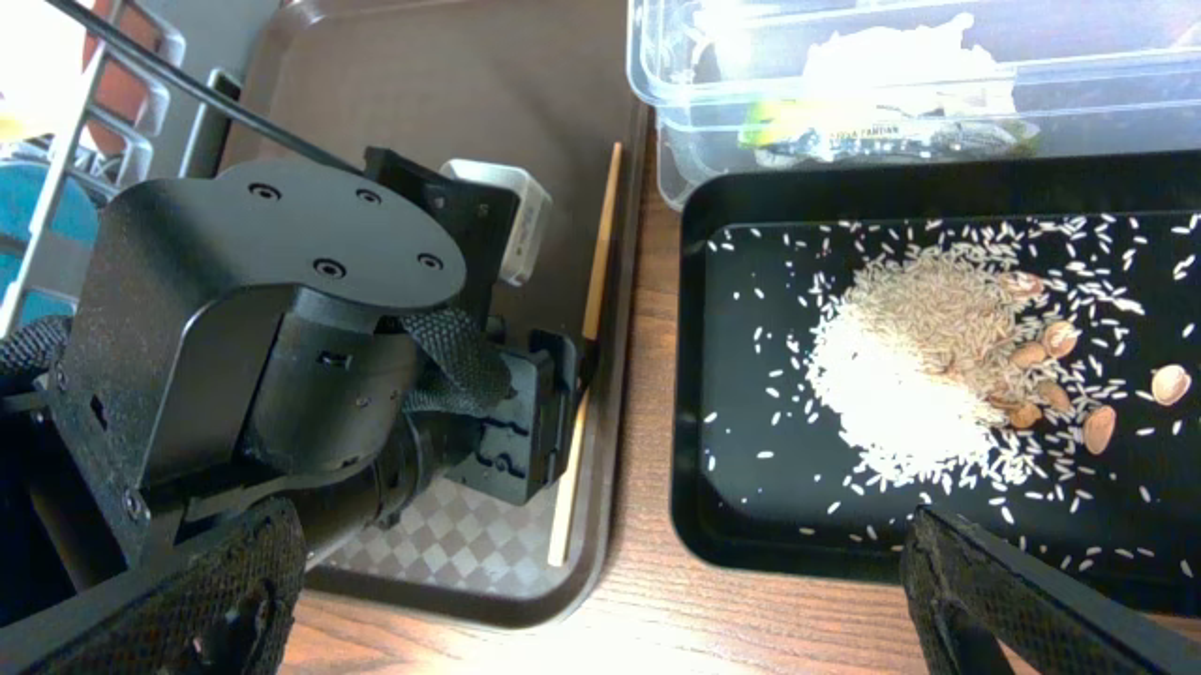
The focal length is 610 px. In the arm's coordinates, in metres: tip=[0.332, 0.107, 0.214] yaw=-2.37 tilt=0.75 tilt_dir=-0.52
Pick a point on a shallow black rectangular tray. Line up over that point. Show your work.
Shallow black rectangular tray: pixel (744, 505)
Where the gripper would land: (706, 531)
Gap right in the picture ≈ 0.019 m
Gap up in the picture ≈ 0.012 m
Picture right, in the arm's axes = (cos(yaw), sin(yaw)) = (cos(-2.37), sin(-2.37)) = (-0.717, -0.697)
Picture up, in the arm's axes = (-sin(yaw), cos(yaw)) = (0.697, -0.717)
Move = gap right × picture right + gap up × picture up = 0.019 × (-0.717, -0.697) + 0.012 × (0.697, -0.717) = (-0.005, -0.022) m
Target = tip + move = (0.332, 0.107) + (-0.005, -0.022) = (0.327, 0.085) m
Distance to move = √((-0.005)² + (-0.022)²) = 0.023 m
Lined up already (within 0.02 m)? 0.023 ≥ 0.02, so no
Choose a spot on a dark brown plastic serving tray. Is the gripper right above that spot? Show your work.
Dark brown plastic serving tray: pixel (481, 81)
Where the gripper would land: (706, 531)
Gap right in the picture ≈ -0.134 m
Gap up in the picture ≈ 0.282 m
Picture right, in the arm's axes = (cos(yaw), sin(yaw)) = (cos(-2.37), sin(-2.37)) = (-0.717, -0.697)
Picture up, in the arm's axes = (-sin(yaw), cos(yaw)) = (0.697, -0.717)
Move = gap right × picture right + gap up × picture up = -0.134 × (-0.717, -0.697) + 0.282 × (0.697, -0.717) = (0.293, -0.109) m
Target = tip + move = (0.332, 0.107) + (0.293, -0.109) = (0.625, -0.002) m
Distance to move = √(0.293² + (-0.109)²) = 0.313 m
Lined up (within 0.02 m)? 0.313 ≥ 0.02, so no
